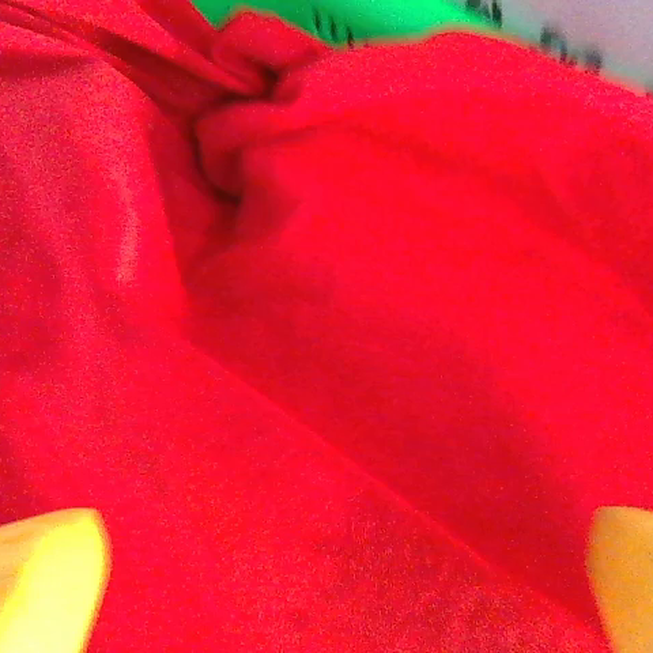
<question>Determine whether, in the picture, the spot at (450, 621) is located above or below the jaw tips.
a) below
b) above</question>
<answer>a</answer>
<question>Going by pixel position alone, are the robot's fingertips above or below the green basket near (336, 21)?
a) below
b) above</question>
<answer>a</answer>
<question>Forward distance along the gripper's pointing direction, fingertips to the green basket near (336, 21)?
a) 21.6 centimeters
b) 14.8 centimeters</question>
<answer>b</answer>
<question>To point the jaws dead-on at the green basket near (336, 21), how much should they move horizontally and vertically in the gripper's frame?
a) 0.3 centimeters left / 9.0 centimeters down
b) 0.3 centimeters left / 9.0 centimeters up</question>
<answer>b</answer>
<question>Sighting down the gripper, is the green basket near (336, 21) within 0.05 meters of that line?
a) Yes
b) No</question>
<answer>b</answer>
